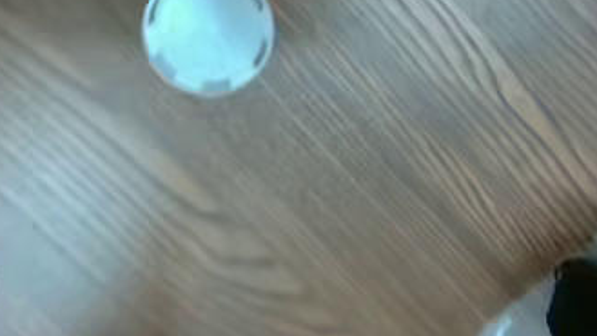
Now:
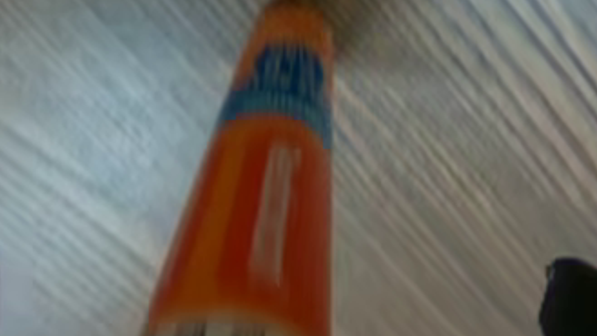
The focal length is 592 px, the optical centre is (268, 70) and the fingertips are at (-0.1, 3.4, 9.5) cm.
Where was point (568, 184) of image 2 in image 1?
[424, 62]
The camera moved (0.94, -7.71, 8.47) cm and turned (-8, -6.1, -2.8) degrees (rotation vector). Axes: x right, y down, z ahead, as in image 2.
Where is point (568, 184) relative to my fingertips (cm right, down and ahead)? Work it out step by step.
Same point in image 1: (424, 62)
Lens distortion: small
Without the rotation = (424, 62) rotated by (8, 6.1, 2.8) degrees = (498, -14)
Disparity in y = -14 − 184 = -198 px
Pixels from centre = -14 − 70 = -84 px
Depth = (focal length × move down − pixels from centre × move ahead) / disparity = (592 × (-7.71) − (-84) × 8.47) / (-198) = (-4564.32 − (-711.48)) / (-198) = -3852.84 / (-198) = 19.5 cm
Right of the camera = (x − centre x) × depth / focal length = (568 − 268) × 19.5 / 592 = 9.9 cm
Down from the camera = (y − centre y) × depth / focal length = (184 − 70) × 19.5 / 592 = 3.8 cm
From the fingertips = (right, down, depth) − fingertips = (9.9, 3.8, 19.5) − (-0.1, 3.4, 9.5) = (10.0, 0.4, 10.0) cm
Would the fingertips close on that exact spot? no
